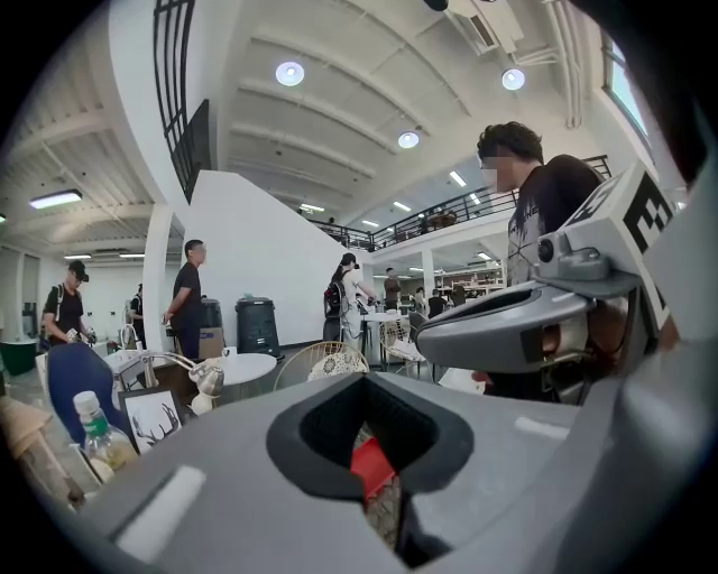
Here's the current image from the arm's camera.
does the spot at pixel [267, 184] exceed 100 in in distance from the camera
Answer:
yes
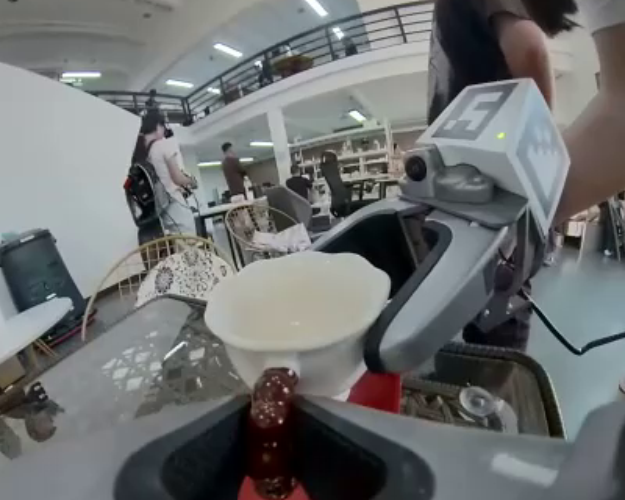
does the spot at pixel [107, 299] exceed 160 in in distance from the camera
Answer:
no
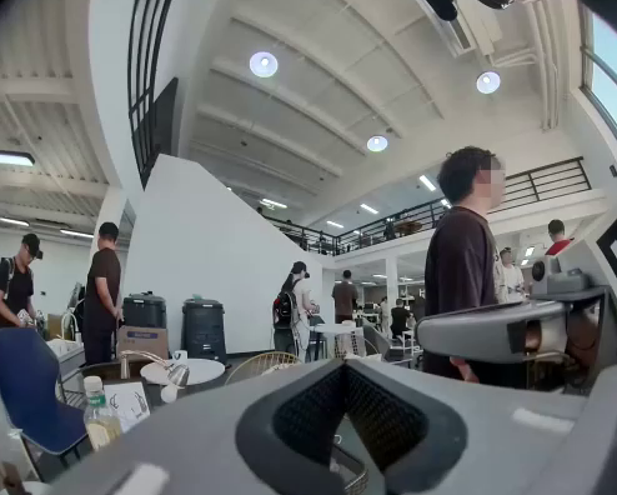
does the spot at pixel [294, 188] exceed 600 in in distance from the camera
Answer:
no
